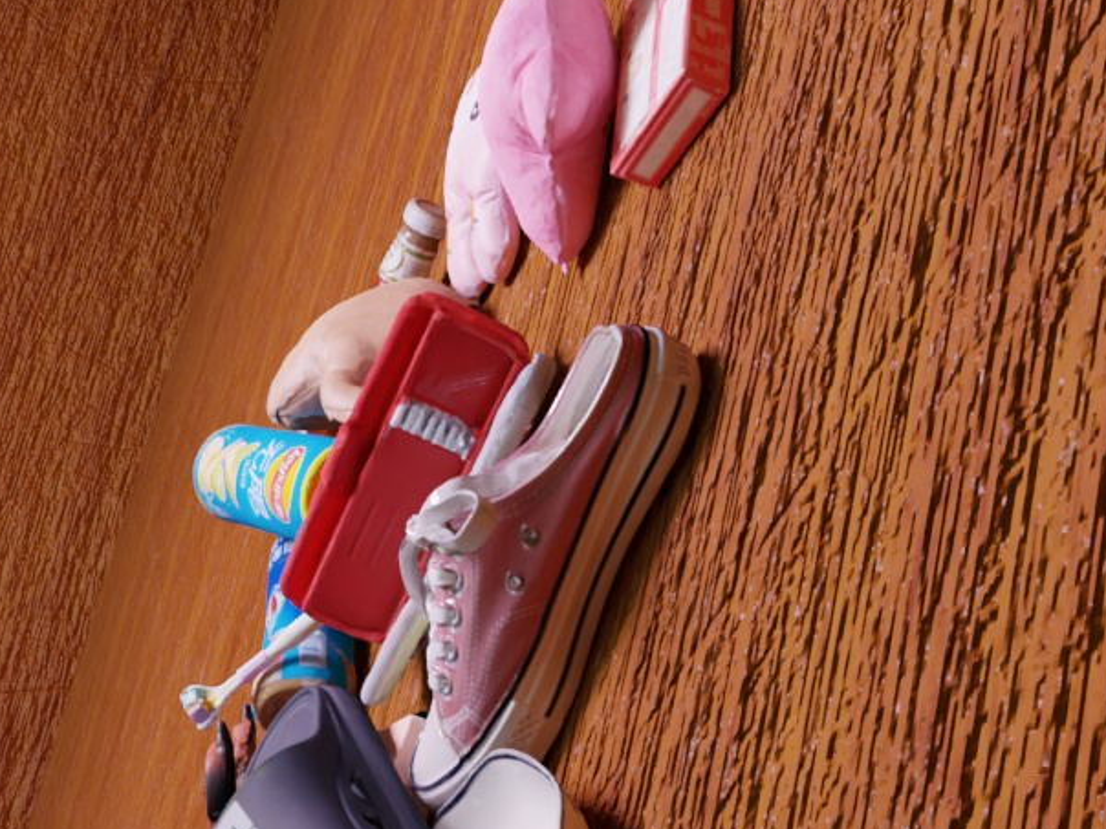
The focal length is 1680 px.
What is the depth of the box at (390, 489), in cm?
88.4
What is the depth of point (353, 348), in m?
1.001
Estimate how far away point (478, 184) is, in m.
1.022
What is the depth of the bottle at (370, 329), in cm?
119.7
